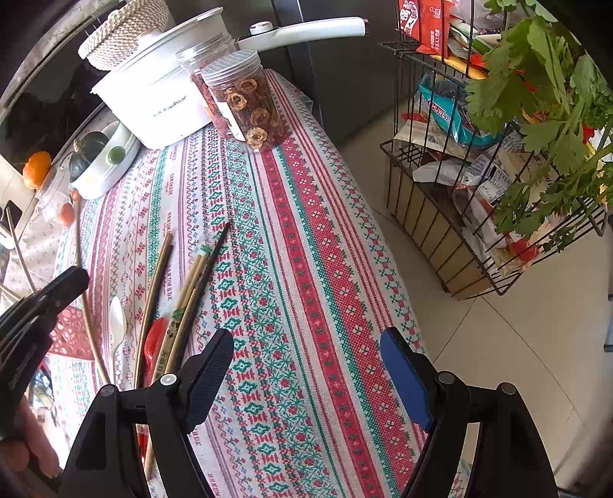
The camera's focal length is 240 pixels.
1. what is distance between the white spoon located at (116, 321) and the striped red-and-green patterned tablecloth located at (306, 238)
23.1 centimetres
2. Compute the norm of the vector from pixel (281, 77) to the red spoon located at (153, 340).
46.1 centimetres
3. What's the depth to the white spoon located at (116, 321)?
19.7 centimetres
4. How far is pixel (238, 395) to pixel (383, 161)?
63.9 centimetres
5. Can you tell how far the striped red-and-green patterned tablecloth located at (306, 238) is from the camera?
19.6 centimetres
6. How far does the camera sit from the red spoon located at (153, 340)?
17.9 centimetres
